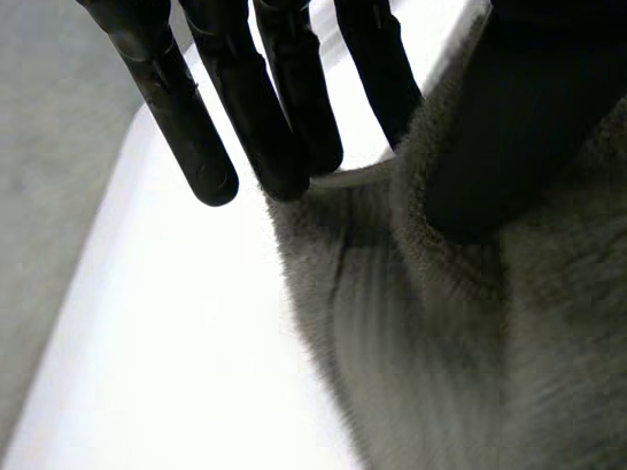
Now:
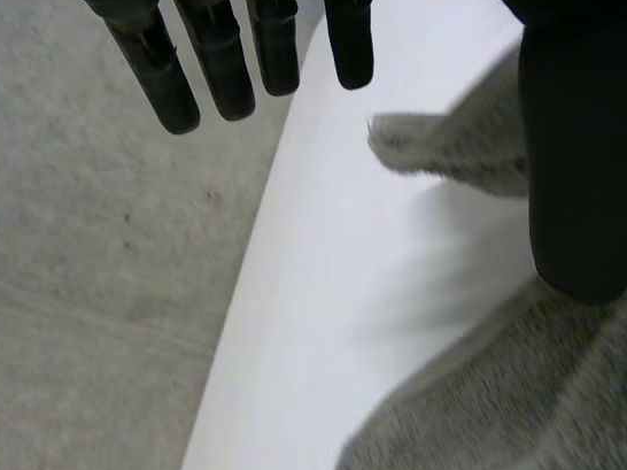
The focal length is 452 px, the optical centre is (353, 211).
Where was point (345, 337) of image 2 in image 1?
out of view
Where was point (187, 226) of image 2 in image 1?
out of view
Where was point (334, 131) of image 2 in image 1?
[138, 250]
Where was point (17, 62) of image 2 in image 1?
out of view
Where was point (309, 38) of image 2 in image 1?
[127, 125]
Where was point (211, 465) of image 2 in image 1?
out of view
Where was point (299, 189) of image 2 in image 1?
[94, 320]
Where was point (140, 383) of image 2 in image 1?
out of view
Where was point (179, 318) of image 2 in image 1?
out of view
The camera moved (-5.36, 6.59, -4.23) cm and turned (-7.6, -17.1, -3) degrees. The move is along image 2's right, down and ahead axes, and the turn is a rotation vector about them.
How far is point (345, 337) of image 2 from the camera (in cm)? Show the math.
Match in image 1: out of view, so can't triangulate
Depth: about 34.7 cm
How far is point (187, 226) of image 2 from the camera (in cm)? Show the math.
Match in image 1: out of view, so can't triangulate
Depth: about 63.7 cm
